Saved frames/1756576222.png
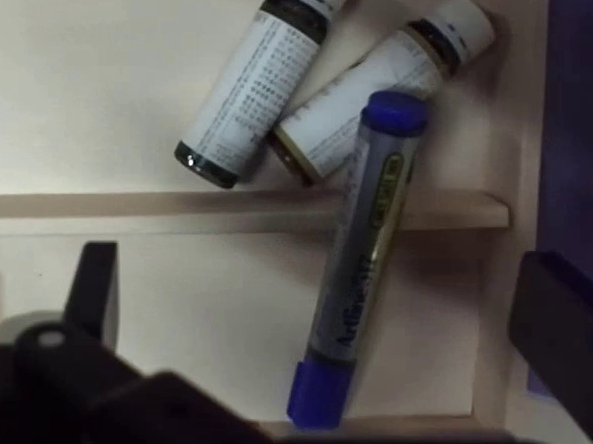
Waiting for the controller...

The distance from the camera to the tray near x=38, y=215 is 235 millimetres.
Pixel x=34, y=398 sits 106 millimetres from the camera.
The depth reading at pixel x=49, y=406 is 103 millimetres.
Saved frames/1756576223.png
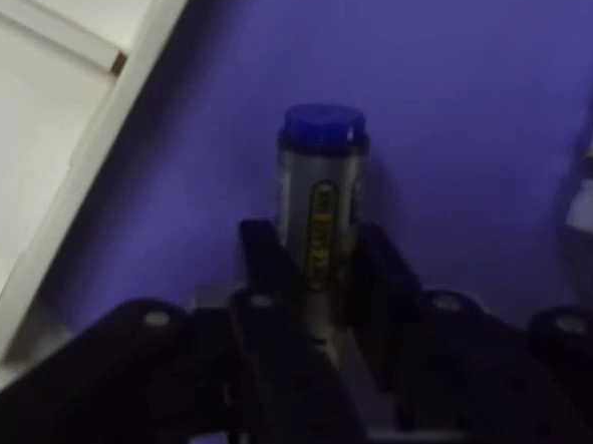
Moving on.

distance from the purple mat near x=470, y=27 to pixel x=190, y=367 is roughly 138 millimetres
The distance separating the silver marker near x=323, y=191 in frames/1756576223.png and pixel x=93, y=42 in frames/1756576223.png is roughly 75 millimetres.
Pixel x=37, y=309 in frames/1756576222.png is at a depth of 260 millimetres.
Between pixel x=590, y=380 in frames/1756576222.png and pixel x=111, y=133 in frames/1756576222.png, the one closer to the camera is pixel x=590, y=380 in frames/1756576222.png.
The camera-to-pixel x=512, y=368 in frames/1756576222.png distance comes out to 270 millimetres.
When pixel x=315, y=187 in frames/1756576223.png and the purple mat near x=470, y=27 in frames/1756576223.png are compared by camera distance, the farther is the purple mat near x=470, y=27 in frames/1756576223.png.
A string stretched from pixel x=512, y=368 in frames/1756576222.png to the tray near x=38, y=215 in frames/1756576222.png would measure 170 millimetres.
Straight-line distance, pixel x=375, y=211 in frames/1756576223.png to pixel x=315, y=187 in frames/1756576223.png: 59 millimetres.
